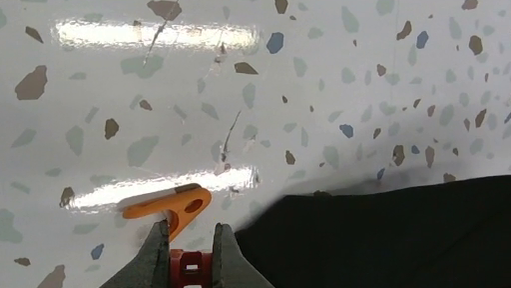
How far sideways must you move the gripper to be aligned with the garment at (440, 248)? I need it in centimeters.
right 15.3 centimeters
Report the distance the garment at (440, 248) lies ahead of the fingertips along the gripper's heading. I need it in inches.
1.8 inches
